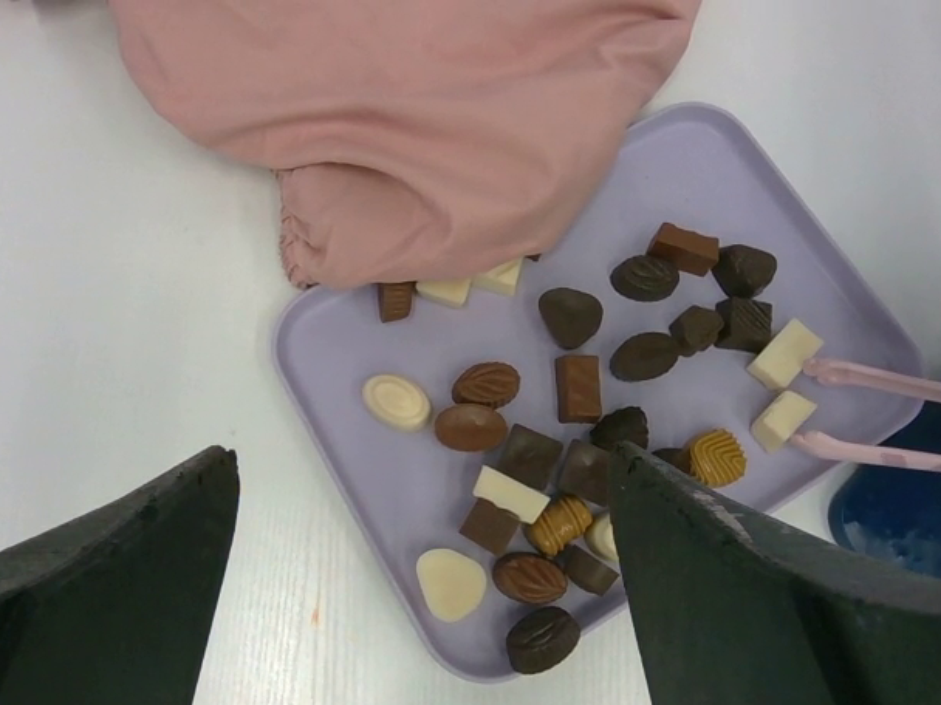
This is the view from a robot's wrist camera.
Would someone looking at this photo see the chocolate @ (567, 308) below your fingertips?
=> no
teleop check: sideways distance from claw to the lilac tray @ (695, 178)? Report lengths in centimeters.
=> 16.1 right
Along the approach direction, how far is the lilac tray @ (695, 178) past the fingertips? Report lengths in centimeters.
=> 25.8
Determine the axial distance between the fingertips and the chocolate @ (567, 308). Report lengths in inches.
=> 6.5
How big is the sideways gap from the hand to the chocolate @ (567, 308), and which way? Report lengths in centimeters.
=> 7.4 right
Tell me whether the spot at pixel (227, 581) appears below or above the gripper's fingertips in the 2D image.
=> below
